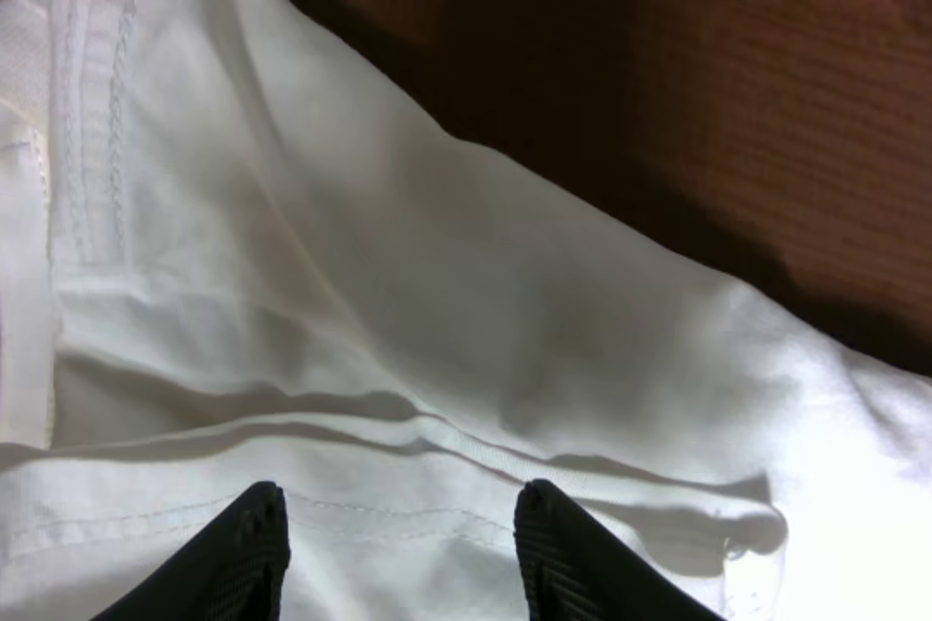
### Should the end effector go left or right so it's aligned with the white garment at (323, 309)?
Left.

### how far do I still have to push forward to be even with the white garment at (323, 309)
4.1cm.

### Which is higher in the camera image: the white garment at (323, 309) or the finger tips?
The white garment at (323, 309).

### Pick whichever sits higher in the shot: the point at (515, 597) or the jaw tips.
The jaw tips.

